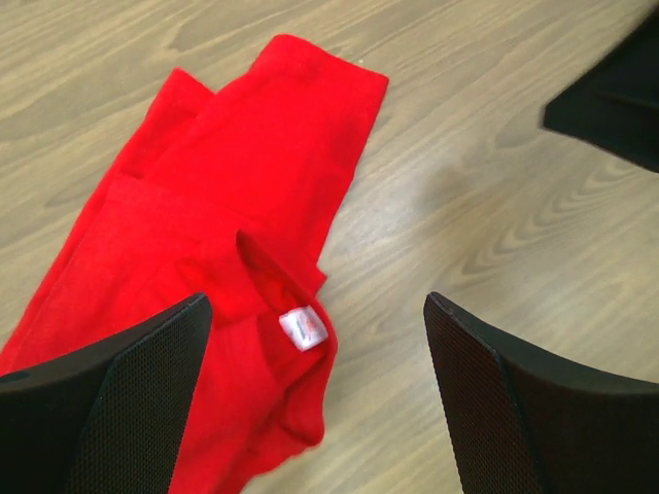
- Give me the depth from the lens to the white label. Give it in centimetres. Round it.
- Approx. 27 centimeters.
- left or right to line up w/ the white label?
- Left.
